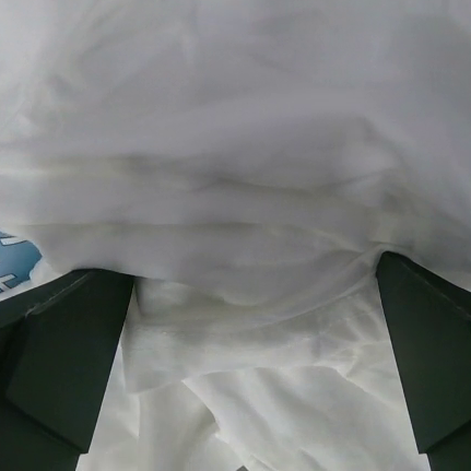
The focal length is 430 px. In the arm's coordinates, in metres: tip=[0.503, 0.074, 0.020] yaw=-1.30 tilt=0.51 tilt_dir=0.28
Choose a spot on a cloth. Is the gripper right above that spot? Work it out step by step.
Cloth: pixel (219, 124)
Going straight down, the gripper lands at: (252, 259)
Gap right in the picture ≈ -0.009 m
Gap up in the picture ≈ 0.049 m
Picture right, in the arm's axes = (cos(yaw), sin(yaw)) = (cos(-1.30), sin(-1.30)) = (0.267, -0.964)
Picture up, in the arm's axes = (-sin(yaw), cos(yaw)) = (0.964, 0.267)
Move = gap right × picture right + gap up × picture up = -0.009 × (0.267, -0.964) + 0.049 × (0.964, 0.267) = (0.045, 0.022) m
New position = tip + move = (0.503, 0.074) + (0.045, 0.022) = (0.548, 0.096) m
Distance to move = √(0.045² + 0.022²) = 0.050 m
Lined up (within 0.02 m)? 0.050 ≥ 0.02, so no
